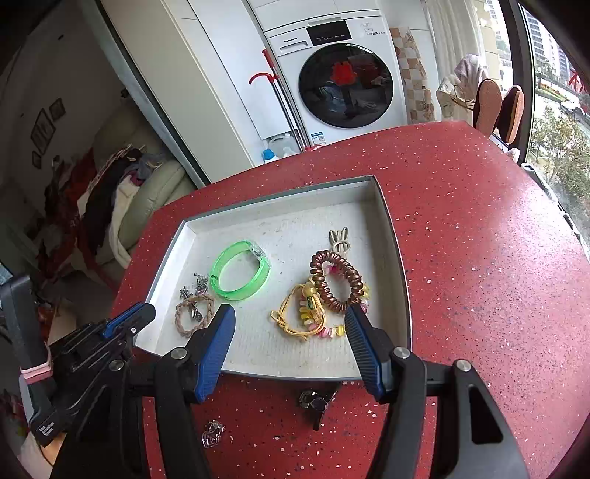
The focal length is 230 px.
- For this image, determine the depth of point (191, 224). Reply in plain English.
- About 33.5 centimetres from the camera.
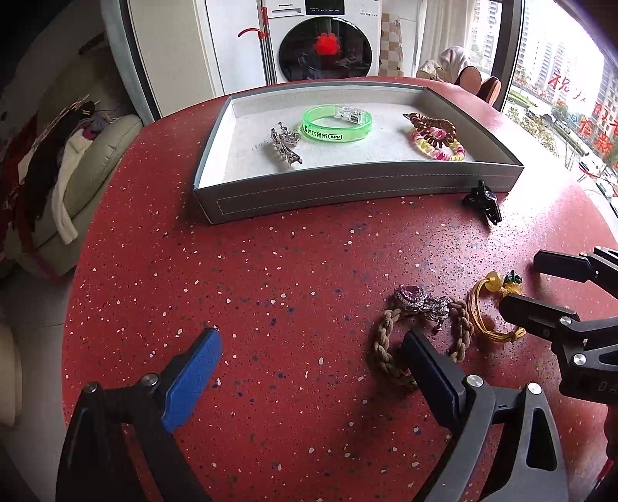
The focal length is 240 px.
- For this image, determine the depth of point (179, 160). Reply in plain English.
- About 22.7 centimetres from the camera.
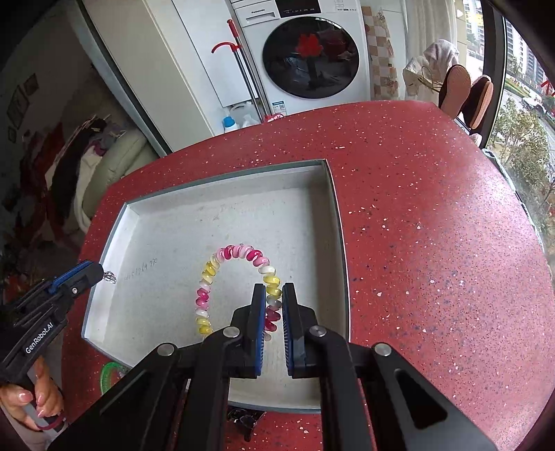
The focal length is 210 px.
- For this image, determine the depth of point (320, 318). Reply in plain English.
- About 15.3 centimetres from the camera.
